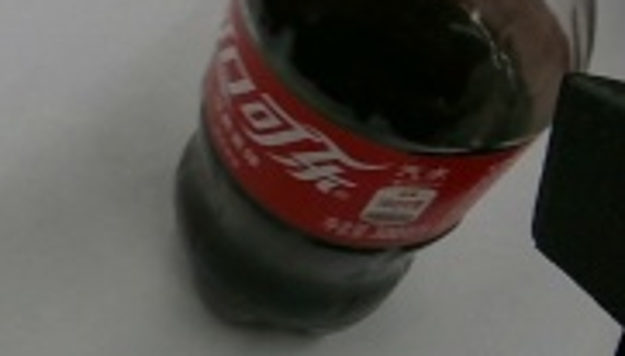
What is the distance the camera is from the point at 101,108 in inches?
8.84

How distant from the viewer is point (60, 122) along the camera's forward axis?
8.57 inches

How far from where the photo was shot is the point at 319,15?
0.137 metres

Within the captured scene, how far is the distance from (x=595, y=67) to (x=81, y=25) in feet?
0.596

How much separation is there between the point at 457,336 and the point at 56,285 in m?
0.110

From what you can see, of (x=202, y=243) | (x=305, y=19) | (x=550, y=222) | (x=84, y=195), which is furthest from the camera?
(x=84, y=195)

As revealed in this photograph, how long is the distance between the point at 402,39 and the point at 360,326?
0.333 feet

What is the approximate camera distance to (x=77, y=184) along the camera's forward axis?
0.209m

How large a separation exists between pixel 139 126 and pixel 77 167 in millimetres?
24

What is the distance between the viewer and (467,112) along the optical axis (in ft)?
0.469

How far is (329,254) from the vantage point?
16.9cm

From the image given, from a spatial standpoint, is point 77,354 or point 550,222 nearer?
point 550,222

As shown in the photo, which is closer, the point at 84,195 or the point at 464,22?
the point at 464,22

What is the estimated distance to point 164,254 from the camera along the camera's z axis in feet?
0.681

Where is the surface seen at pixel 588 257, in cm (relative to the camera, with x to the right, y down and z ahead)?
(3.2, 0.9, 10.2)

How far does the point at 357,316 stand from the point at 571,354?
6.7 centimetres

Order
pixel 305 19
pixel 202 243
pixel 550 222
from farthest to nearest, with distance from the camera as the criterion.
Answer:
pixel 202 243 → pixel 305 19 → pixel 550 222

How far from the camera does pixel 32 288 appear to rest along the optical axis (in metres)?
0.191

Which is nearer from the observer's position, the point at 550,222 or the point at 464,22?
the point at 550,222

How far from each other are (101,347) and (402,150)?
0.096 m

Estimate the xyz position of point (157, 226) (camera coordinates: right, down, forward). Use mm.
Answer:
(-44, 14, 211)

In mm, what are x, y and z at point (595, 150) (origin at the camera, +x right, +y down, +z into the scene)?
(33, -4, 98)

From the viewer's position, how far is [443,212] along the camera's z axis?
0.162m
